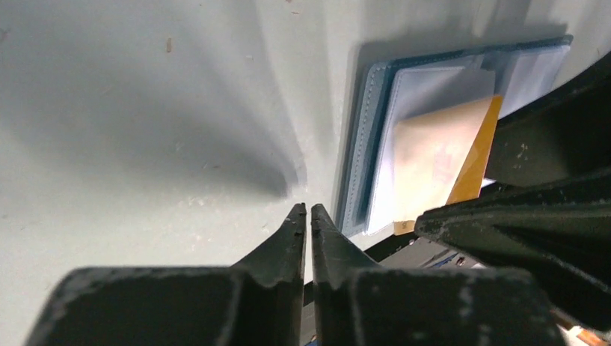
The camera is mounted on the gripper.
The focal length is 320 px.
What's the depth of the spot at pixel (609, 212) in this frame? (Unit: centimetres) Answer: 9.9
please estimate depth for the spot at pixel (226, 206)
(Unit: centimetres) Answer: 13.8
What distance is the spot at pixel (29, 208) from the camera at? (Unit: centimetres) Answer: 10.1
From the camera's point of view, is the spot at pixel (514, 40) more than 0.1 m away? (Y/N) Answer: Y.
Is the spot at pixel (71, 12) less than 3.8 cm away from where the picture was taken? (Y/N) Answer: N.
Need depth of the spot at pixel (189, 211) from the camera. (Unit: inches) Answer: 5.1
